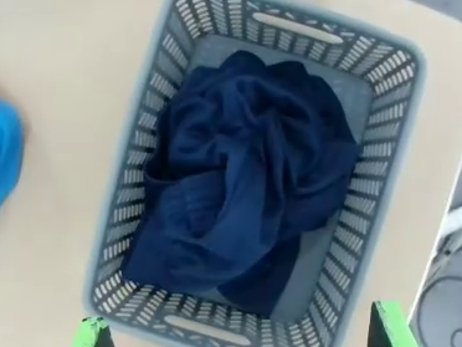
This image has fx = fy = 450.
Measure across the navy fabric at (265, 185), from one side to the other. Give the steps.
Real size ≈ 18.8 cm
Edge pixels: (153, 154), (340, 206)
Size in the image = √((340 − 153)² + (206 − 154)²) = 194 px
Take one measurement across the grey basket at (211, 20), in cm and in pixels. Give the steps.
Real size ≈ 22.3 cm
Edge pixels: (123, 140), (381, 220)
Size in the image = √((381 − 123)² + (220 − 140)²) = 270 px
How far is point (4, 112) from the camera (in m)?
0.428
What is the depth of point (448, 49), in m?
0.471
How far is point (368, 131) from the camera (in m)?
0.463
